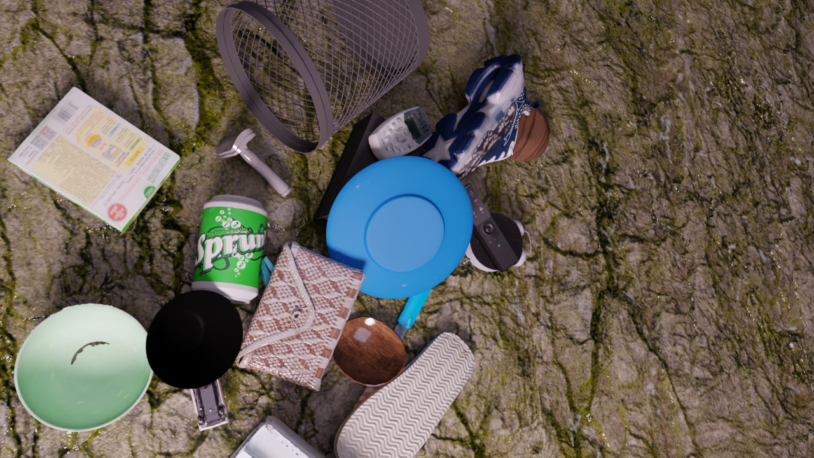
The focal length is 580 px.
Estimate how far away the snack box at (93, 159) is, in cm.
80.3
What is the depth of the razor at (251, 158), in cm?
85.6
